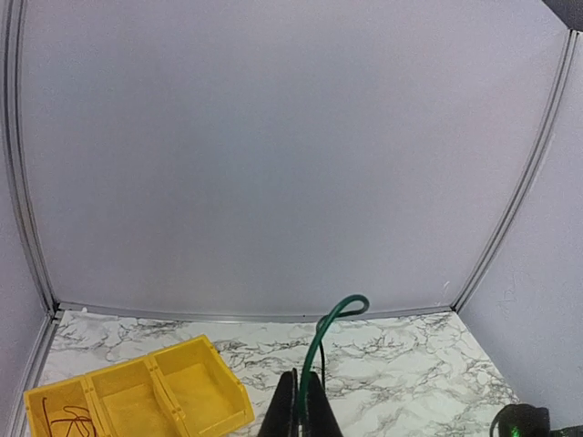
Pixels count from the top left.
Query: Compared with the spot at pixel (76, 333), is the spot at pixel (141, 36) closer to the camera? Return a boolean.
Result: true
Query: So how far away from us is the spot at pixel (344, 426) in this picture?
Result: The depth is 19.6 inches.
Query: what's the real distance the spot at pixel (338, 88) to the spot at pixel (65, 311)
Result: My estimate is 30.2 inches.
